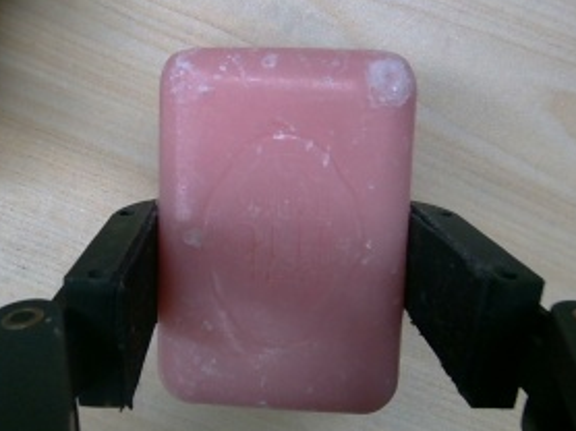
Prompt: How wide must the gripper open to fit around the pink soap bar at (x=286, y=121)?
[A] 46 mm
[B] 67 mm
Response: [A] 46 mm

Prompt: Give the true size of the pink soap bar at (x=286, y=121) along its longest axis.
[A] 67 mm
[B] 27 mm
[C] 42 mm
[D] 17 mm
Response: [A] 67 mm

Prompt: Give me the depth of the pink soap bar at (x=286, y=121).
[A] 27 mm
[B] 39 mm
[C] 56 mm
[D] 81 mm
Response: [D] 81 mm

